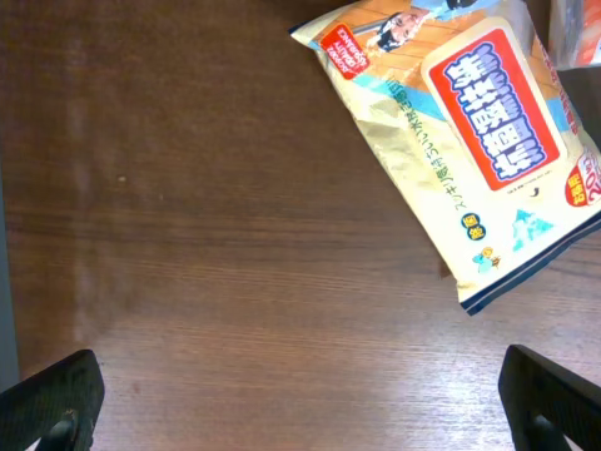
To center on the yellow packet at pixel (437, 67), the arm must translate right.
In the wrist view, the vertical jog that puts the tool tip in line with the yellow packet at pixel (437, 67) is 5.2 centimeters up.
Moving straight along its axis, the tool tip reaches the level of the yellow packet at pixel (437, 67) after 17.9 centimeters.
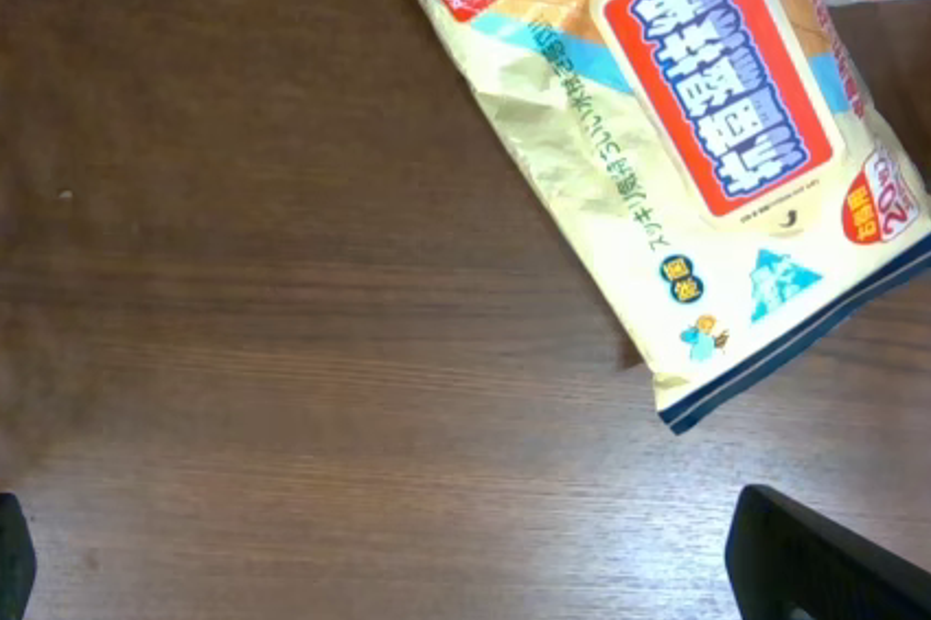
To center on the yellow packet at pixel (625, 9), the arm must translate right.
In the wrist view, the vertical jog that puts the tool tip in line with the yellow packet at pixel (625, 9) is 4.9 centimeters up.
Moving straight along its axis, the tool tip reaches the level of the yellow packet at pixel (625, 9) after 17.8 centimeters.
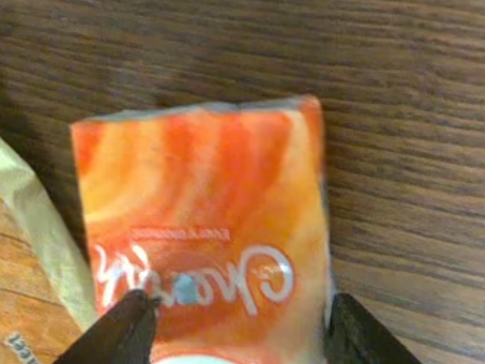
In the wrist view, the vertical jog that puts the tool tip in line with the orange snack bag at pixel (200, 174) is 2.7 centimeters up.
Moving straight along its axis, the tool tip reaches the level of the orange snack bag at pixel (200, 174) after 0.9 centimeters.
